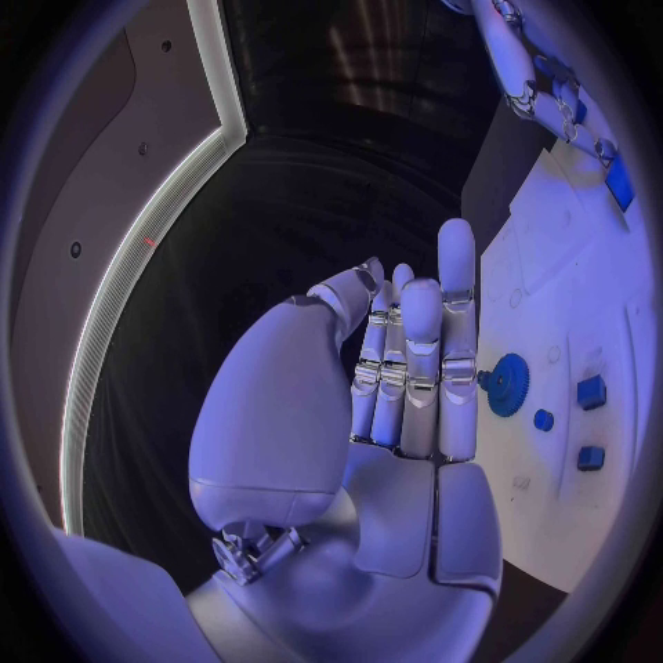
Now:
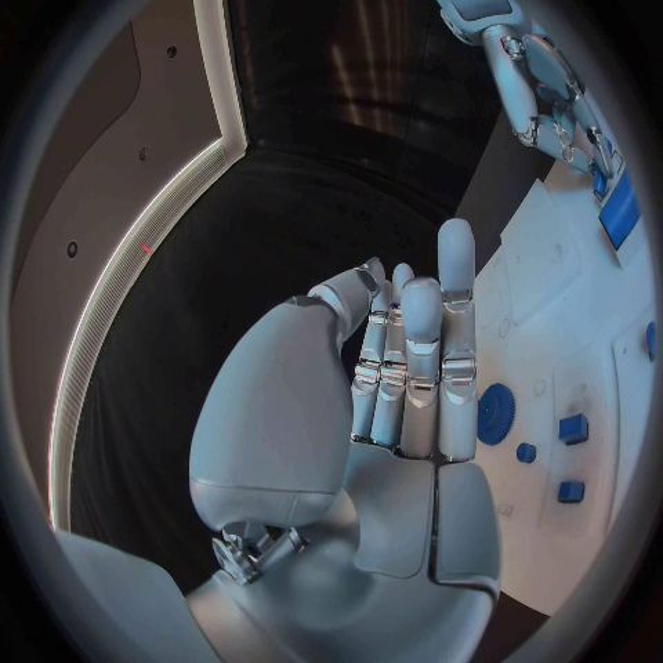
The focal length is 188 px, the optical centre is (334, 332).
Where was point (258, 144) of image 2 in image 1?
[259, 130]
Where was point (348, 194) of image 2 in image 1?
[352, 175]
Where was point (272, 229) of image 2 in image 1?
[276, 214]
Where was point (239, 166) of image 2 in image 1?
[240, 154]
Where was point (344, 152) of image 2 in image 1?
[347, 133]
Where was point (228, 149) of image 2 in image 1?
[228, 138]
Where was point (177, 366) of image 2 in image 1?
[185, 356]
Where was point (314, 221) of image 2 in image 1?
[318, 203]
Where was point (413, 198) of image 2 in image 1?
[418, 177]
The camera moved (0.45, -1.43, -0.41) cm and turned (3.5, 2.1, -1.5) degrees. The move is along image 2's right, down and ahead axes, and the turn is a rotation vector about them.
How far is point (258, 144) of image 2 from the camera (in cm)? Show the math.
Same point in image 1: (259, 130)
Lens distortion: too large to triangulate
Depth by eye ≈ 110.3 cm
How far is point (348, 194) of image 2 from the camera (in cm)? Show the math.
Same point in image 1: (352, 175)
Lens distortion: too large to triangulate
Depth by eye ≈ 91.8 cm
